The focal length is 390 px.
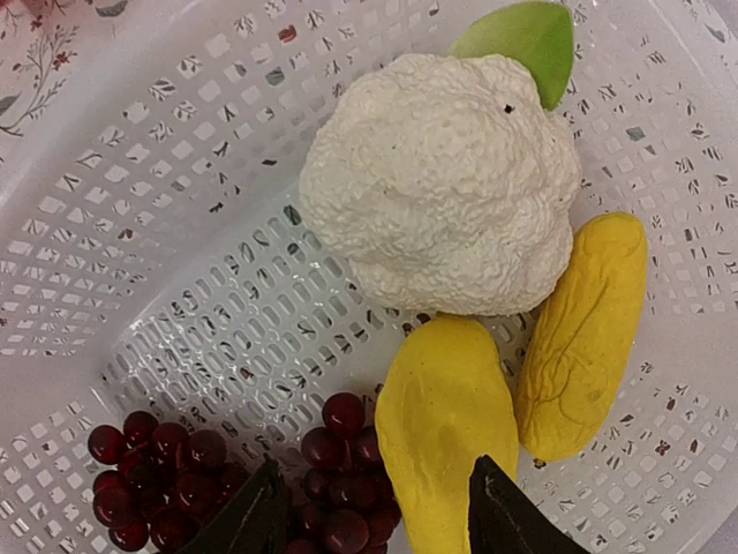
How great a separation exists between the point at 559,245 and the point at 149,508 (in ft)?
0.672

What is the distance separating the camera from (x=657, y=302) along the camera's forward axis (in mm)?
183

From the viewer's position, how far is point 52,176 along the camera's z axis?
0.084 m

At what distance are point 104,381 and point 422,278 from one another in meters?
0.188

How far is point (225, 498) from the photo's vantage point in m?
0.149

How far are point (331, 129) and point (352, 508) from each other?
0.155 meters

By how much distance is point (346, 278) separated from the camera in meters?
0.188

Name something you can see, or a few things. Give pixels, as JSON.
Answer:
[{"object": "white mesh basket", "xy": [172, 231]}]

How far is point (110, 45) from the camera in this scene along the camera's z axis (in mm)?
177

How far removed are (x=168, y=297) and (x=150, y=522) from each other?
0.368ft

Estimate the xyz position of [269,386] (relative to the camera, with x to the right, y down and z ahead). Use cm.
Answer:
(-5.1, 5.6, 18.8)

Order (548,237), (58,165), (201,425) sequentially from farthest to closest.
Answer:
(201,425), (548,237), (58,165)

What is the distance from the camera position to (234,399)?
7.30 inches

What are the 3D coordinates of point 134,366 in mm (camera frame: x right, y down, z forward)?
(-127, 50, 182)

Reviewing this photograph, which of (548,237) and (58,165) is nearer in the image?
(58,165)

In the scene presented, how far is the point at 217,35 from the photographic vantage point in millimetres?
89

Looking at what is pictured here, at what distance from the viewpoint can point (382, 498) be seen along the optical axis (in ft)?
0.525

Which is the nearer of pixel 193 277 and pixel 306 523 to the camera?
pixel 306 523
